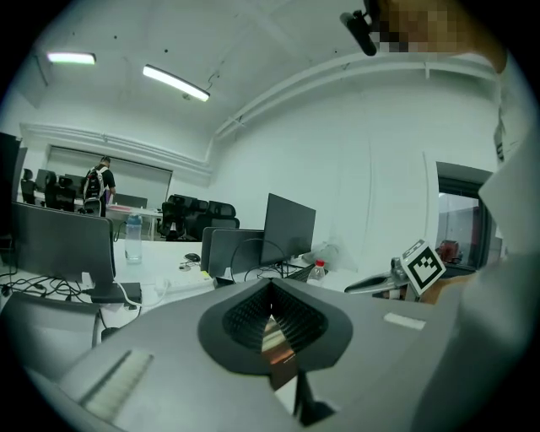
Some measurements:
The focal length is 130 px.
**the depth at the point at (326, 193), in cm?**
124.6 centimetres

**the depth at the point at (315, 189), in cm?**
134.2 centimetres

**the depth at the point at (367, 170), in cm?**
98.1 centimetres

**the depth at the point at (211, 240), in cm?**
53.1 centimetres

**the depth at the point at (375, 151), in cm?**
92.5 centimetres

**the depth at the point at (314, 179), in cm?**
136.2 centimetres

